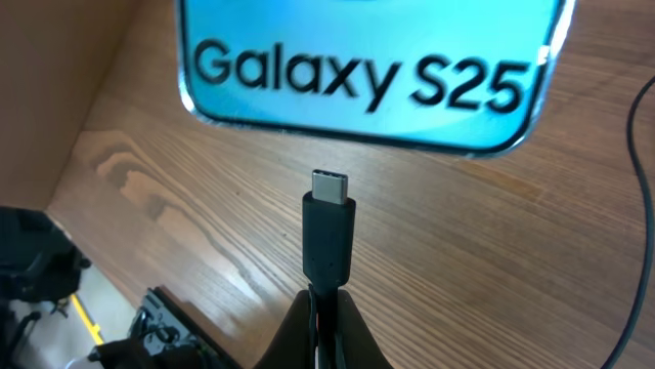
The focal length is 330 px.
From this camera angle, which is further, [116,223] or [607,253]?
[116,223]

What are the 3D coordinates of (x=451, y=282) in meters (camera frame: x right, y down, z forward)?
(0.136, 0.105, 0.352)

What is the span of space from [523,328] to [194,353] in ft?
1.293

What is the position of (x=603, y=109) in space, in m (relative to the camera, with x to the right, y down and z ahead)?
(0.274, -0.073, 0.323)

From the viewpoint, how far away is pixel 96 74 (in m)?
0.716

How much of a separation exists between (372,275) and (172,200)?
0.362 meters

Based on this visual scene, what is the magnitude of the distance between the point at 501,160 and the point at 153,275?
540mm

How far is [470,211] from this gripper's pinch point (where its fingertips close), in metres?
0.306

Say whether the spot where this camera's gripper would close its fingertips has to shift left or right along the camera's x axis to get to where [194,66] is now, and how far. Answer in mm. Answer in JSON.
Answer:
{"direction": "left", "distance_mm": 26}

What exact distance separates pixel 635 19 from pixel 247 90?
438mm

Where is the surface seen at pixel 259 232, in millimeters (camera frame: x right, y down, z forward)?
(-91, 69, 469)

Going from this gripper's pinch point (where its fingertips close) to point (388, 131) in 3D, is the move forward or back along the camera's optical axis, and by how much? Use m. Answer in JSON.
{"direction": "back", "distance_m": 0.031}

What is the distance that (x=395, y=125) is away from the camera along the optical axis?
63 mm

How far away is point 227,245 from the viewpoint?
1.603 feet

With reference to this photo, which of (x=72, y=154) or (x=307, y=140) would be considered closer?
(x=307, y=140)

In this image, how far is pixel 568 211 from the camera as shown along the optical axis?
0.320 metres

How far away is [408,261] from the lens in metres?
0.374

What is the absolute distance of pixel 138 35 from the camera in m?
0.691

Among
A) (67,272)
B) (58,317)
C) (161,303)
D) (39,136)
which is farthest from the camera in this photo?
(58,317)

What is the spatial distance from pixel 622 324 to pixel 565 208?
107mm

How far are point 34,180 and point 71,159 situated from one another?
9.0cm

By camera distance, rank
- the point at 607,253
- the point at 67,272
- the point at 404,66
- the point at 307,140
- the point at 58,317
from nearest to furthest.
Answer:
1. the point at 404,66
2. the point at 607,253
3. the point at 307,140
4. the point at 67,272
5. the point at 58,317

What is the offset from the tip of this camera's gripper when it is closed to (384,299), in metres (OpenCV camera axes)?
(0.069, 0.098, 0.284)

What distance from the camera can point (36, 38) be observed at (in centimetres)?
61.9

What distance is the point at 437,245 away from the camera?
0.365 meters

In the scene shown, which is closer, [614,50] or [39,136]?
[614,50]

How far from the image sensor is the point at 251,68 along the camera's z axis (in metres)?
0.065
